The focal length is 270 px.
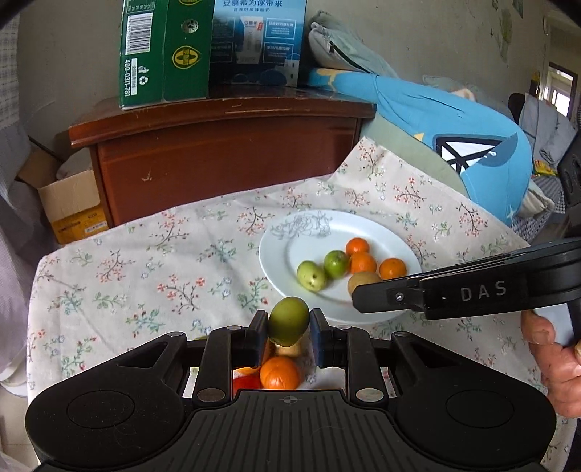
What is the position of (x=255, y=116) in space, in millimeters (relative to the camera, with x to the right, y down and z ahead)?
(-49, -184, 338)

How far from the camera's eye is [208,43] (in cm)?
24.4

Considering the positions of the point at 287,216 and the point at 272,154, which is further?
the point at 272,154

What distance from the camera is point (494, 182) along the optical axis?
29.1 cm

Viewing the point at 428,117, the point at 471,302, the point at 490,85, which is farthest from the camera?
the point at 490,85

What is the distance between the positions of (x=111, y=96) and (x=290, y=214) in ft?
1.926

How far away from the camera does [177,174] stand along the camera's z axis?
34.3 cm

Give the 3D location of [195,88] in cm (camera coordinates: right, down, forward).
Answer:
(-11.7, -19.9, 27.4)

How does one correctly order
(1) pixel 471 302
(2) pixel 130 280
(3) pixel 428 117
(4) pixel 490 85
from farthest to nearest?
(4) pixel 490 85, (3) pixel 428 117, (2) pixel 130 280, (1) pixel 471 302

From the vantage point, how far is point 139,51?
21.1cm

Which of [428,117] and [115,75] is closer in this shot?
[428,117]

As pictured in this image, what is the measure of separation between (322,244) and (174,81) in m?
0.282

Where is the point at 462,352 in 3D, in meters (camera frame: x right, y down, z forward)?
(0.184, 0.109, 0.235)

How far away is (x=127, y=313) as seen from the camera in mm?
238

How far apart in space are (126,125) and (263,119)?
0.191 m

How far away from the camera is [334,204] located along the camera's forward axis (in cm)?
44.2

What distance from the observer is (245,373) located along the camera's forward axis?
197mm

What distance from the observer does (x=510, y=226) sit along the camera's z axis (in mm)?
310

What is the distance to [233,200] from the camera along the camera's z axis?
399 millimetres

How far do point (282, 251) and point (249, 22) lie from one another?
0.502 meters

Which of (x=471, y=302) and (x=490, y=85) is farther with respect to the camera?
(x=490, y=85)

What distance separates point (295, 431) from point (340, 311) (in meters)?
0.218

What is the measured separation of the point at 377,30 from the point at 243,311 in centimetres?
105.9
